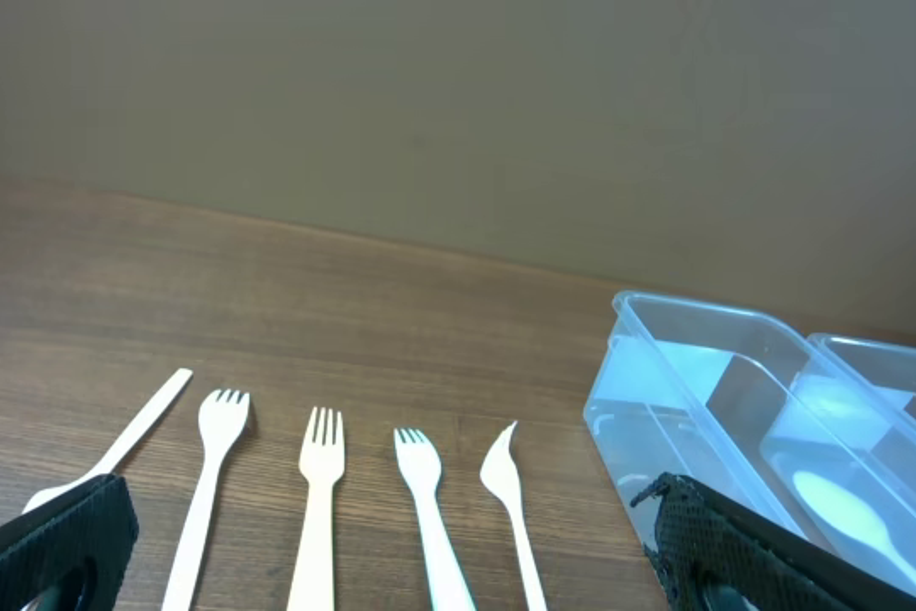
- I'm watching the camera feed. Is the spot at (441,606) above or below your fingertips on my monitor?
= below
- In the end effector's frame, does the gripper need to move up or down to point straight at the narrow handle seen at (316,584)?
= down
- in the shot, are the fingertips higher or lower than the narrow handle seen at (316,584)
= higher
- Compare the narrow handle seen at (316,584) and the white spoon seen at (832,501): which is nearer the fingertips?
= narrow handle
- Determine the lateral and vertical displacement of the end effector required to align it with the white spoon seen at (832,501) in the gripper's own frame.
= 27.9 cm right, 19.3 cm down
